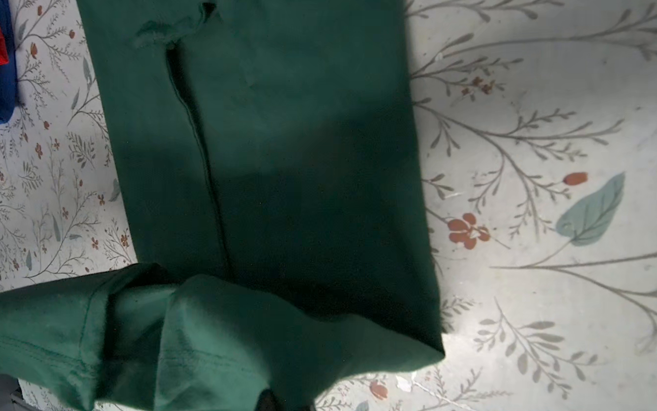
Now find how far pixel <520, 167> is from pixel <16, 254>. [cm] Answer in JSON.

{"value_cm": 61.8}

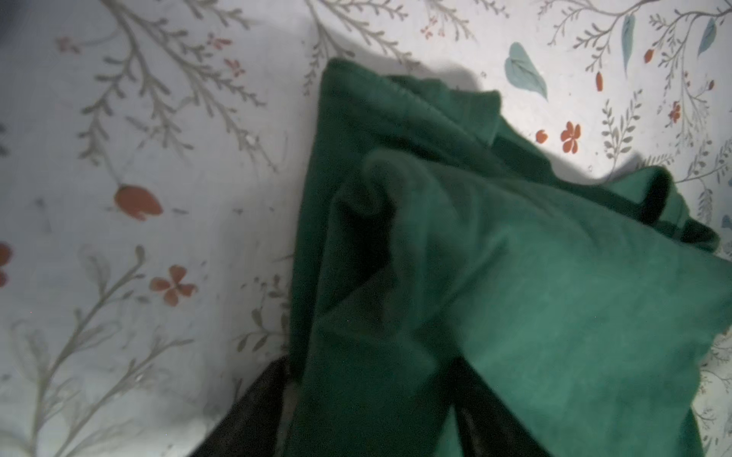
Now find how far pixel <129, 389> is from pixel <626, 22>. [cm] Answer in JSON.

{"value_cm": 28.4}

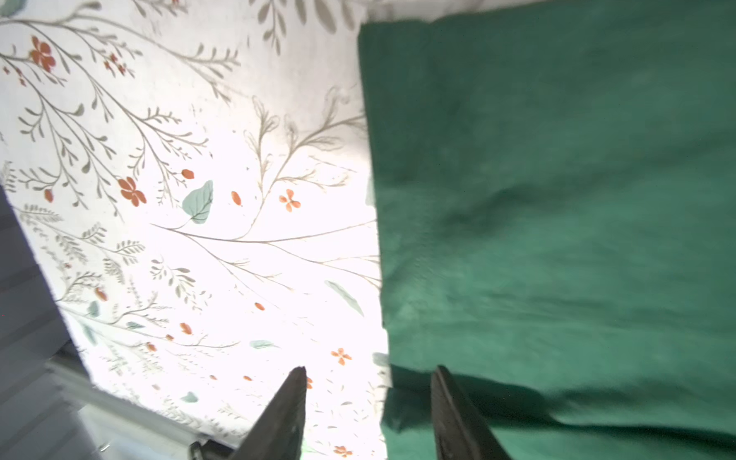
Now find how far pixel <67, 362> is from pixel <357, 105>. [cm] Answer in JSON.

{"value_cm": 43.4}

